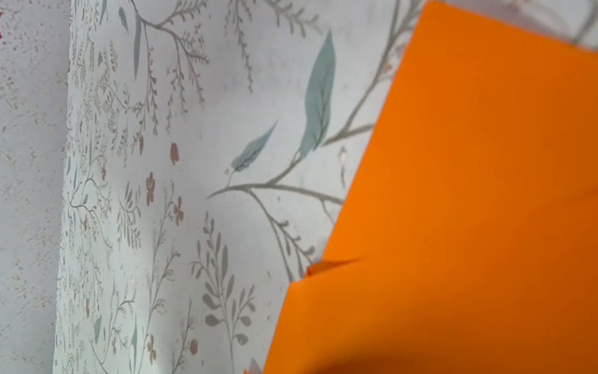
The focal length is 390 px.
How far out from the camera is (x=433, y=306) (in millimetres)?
67

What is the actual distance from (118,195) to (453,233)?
0.843 ft

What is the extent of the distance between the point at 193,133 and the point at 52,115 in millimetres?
522

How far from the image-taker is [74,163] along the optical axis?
17.68 inches

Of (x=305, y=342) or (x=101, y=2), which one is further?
(x=101, y=2)

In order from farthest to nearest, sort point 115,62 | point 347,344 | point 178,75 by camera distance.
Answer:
point 115,62 → point 178,75 → point 347,344

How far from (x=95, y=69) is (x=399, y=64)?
351mm

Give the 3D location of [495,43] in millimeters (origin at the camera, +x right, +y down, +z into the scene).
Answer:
(31, -21, 64)

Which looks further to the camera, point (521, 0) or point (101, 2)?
point (101, 2)

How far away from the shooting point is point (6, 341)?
57.8cm

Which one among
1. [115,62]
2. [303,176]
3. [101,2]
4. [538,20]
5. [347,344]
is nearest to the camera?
[538,20]

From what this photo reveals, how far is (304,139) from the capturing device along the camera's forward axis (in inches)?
4.12

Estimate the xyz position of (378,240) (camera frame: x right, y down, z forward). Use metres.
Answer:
(0.016, 0.010, 0.079)

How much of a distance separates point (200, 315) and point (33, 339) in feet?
2.00

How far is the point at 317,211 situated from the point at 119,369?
8.78 inches

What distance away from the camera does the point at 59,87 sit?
1.885ft

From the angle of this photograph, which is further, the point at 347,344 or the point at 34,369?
the point at 34,369

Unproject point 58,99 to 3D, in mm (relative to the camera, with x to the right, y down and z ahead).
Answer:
(-352, -118, 575)

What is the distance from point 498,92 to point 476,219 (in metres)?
0.02

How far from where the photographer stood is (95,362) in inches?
12.25

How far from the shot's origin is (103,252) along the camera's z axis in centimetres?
30.7

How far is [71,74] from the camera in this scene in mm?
491

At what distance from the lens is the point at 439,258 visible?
0.222ft
